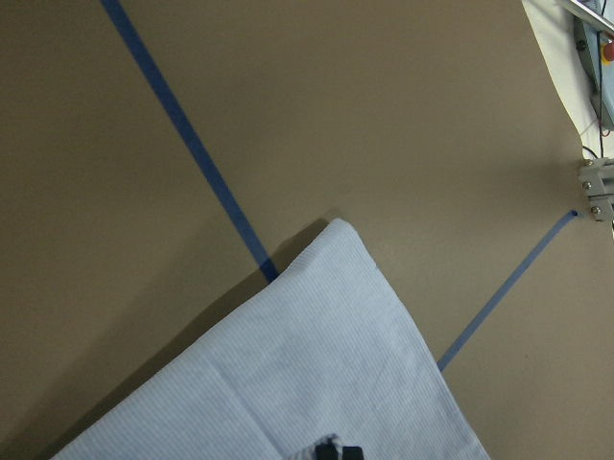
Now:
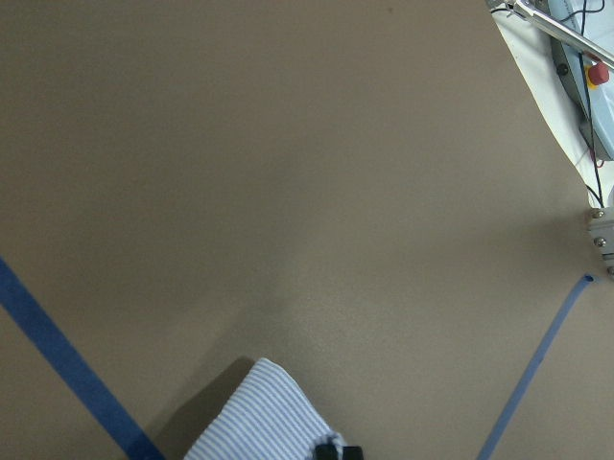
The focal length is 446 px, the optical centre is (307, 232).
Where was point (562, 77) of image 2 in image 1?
[580, 52]
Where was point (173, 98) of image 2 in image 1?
[289, 41]
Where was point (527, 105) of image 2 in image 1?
[539, 70]
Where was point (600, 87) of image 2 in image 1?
[612, 63]
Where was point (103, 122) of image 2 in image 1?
[248, 53]
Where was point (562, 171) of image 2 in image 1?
[563, 126]
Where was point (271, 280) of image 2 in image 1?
[343, 172]
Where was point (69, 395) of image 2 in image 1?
[227, 220]
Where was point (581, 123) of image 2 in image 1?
[593, 94]
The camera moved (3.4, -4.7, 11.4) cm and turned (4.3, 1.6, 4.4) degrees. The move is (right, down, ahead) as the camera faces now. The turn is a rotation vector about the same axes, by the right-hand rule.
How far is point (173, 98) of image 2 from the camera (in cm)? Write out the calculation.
Same point in image 1: (289, 41)
Lens distortion: small
With the camera's turn undone = (289, 41) rotated by (-4.3, -1.6, -4.4) degrees = (264, 81)
Parallax in x = 264 - 173 = 91 px
Pixels from centre = 264 - 307 = -43 px
Depth = (focal length * move right - pixels from centre * move ahead) / parallax = (446 * 3.4 - (-43) * 11.4) / 91 = (1516.4 - (-490.2)) / 91 = 2006.6 / 91 = 22.1 cm
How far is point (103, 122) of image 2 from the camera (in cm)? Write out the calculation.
Same point in image 1: (248, 53)
Lens distortion: small
With the camera's turn undone = (248, 53) rotated by (-4.3, -1.6, -4.4) degrees = (225, 95)
Parallax in x = 225 - 103 = 122 px
Pixels from centre = 225 - 307 = -82 px
Depth = (focal length * move right - pixels from centre * move ahead) / parallax = (446 * 3.4 - (-82) * 11.4) / 122 = (1516.4 - (-934.8)) / 122 = 2451.2 / 122 = 20.1 cm
